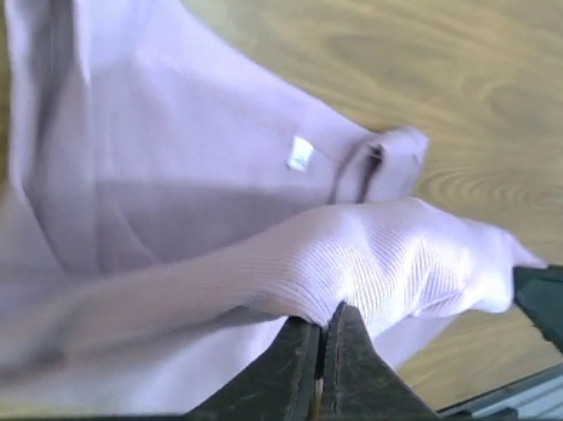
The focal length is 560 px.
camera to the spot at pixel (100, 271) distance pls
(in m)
0.232 metres
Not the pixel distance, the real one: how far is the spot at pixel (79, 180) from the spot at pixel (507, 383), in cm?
48.0 centimetres
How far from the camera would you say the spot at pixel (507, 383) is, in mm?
537 millimetres
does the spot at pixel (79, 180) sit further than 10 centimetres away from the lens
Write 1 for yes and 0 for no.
1
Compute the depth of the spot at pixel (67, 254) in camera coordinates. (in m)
0.222 metres
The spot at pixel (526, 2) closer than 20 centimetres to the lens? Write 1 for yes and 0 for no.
0
